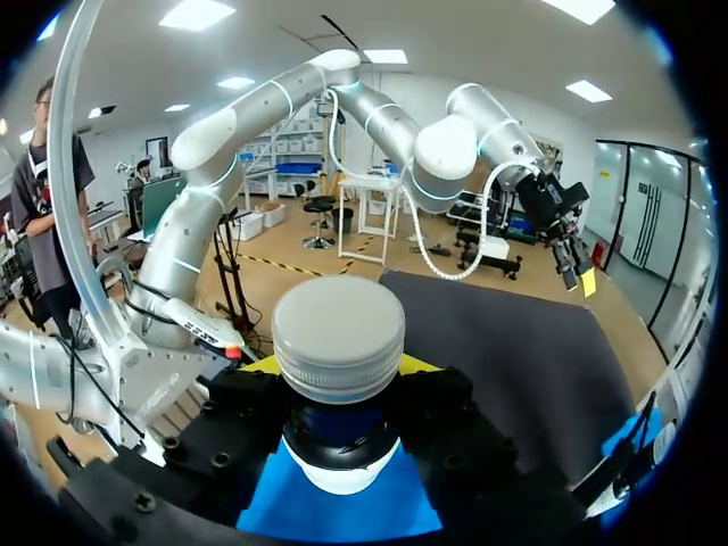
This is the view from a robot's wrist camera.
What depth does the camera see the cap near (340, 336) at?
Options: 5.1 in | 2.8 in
2.8 in
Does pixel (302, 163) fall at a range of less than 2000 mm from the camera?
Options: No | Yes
No
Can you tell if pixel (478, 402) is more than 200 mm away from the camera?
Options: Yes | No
Yes
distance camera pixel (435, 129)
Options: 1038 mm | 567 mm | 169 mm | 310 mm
310 mm
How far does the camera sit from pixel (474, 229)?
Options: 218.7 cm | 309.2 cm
309.2 cm
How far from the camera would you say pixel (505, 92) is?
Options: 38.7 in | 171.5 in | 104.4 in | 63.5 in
104.4 in
